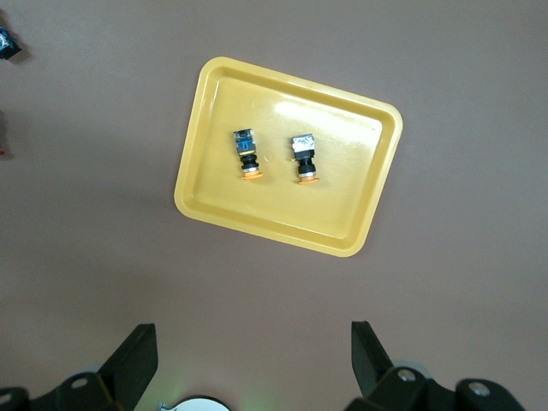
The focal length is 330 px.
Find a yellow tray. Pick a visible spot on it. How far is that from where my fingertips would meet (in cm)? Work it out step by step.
Where the fingertips would meet: pixel (254, 327), depth ≈ 16.4 cm
Yellow tray: pixel (324, 216), depth ≈ 58.5 cm
Ahead = object depth - fingertip depth = 58.5 - 16.4 = 42.1 cm
Right of the fingertips ≈ 9.6 cm
Down from the fingertips ≈ -4.3 cm
Straight-line distance = √(ahead² + right² + down²) = √(42.1² + 9.6² + (-4.3)²) = 43.4 cm
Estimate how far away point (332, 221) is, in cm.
58.6
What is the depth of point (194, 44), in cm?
53.2
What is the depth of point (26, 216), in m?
0.593
